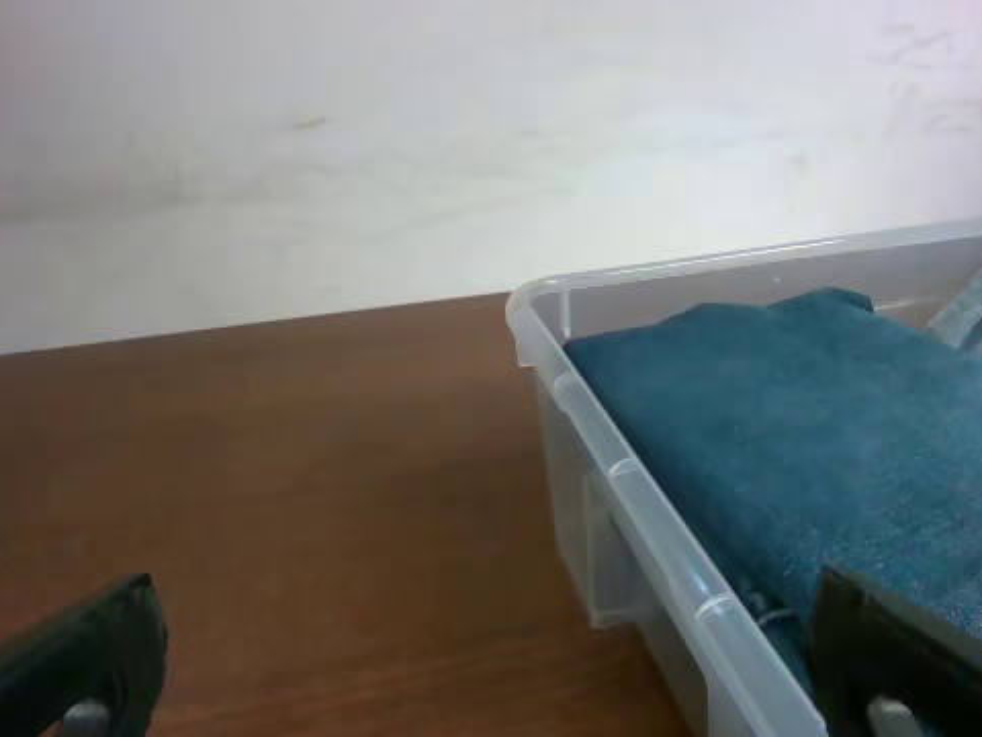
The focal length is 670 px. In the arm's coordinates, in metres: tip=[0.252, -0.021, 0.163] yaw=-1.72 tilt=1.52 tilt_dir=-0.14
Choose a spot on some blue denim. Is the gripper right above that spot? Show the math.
Blue denim: pixel (845, 447)
Spot straight below the gripper: below the picture
Gap right in the picture ≈ 0.111 m
Gap up in the picture ≈ 0.106 m
Picture right, in the arm's axes = (cos(yaw), sin(yaw)) = (cos(-1.72), sin(-1.72)) = (-0.149, -0.989)
Picture up, in the arm's axes = (-sin(yaw), cos(yaw)) = (0.989, -0.149)
Move = gap right × picture right + gap up × picture up = 0.111 × (-0.149, -0.989) + 0.106 × (0.989, -0.149) = (0.088, -0.126) m
Target = tip + move = (0.252, -0.021) + (0.088, -0.126) = (0.340, -0.147) m
Distance to move = √(0.088² + (-0.126)²) = 0.154 m
Lined up (within 0.02 m)? 0.154 ≥ 0.02, so no
